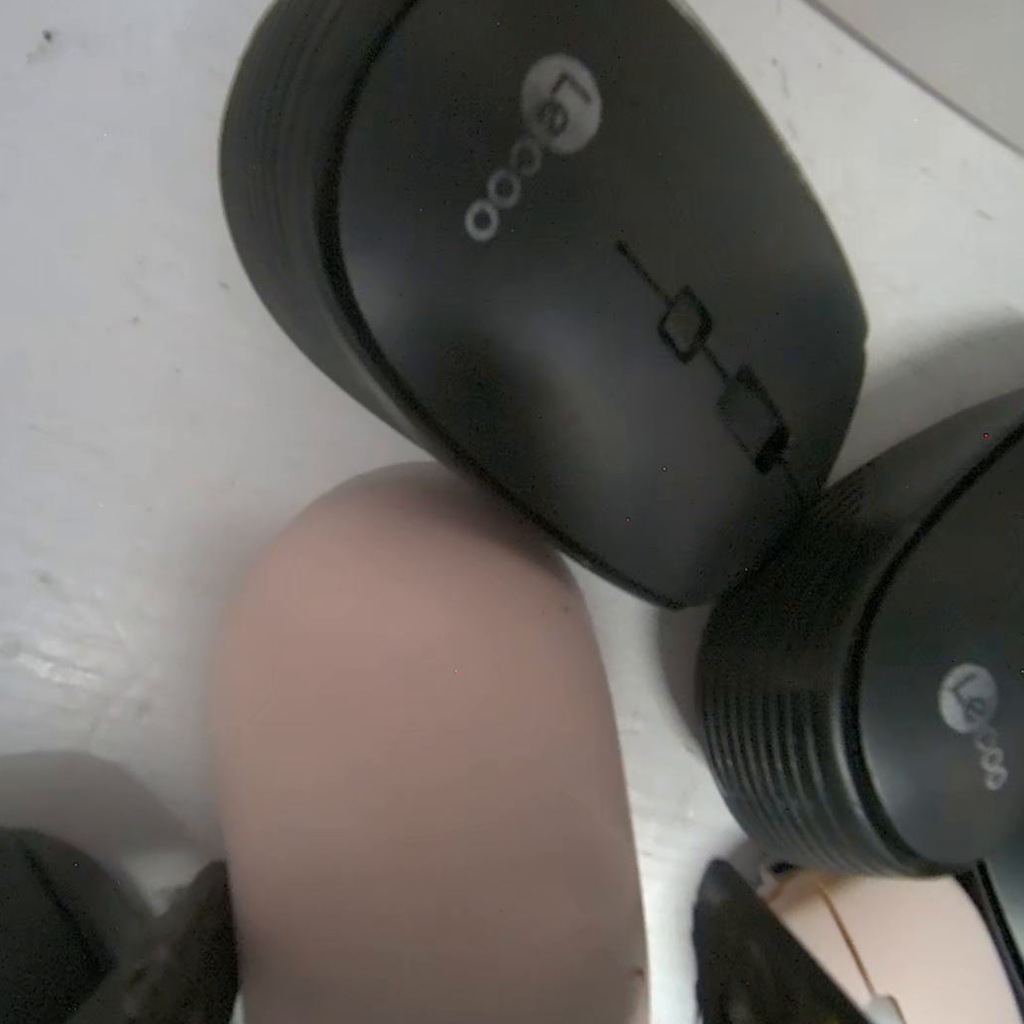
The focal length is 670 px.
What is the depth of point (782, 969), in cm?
7.3
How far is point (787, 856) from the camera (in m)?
0.113
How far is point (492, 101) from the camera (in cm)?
7.0
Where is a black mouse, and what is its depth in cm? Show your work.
Position in the image: (530, 230)
Endpoints: (397, 426), (713, 45)
Apparent size = √((713 - 397)² + (426 - 45)²) = 495 px
Actual size ≈ 5.5 cm
Depth = focal length · actual size / apparent size = 670 · 5.5 / 495 = 7.4 cm
